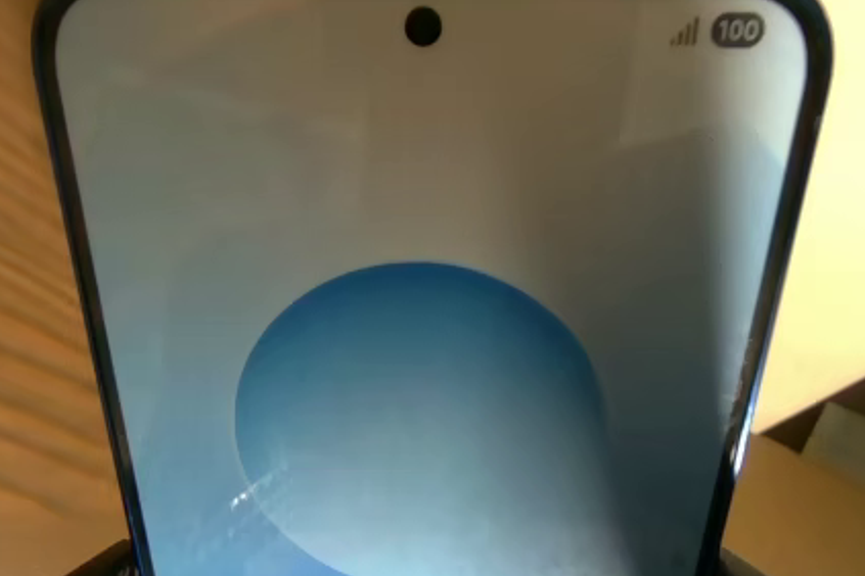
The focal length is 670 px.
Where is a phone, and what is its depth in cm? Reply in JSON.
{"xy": [430, 190], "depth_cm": 6.7}
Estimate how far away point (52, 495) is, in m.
0.279
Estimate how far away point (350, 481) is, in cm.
8.0
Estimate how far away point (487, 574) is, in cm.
8.4
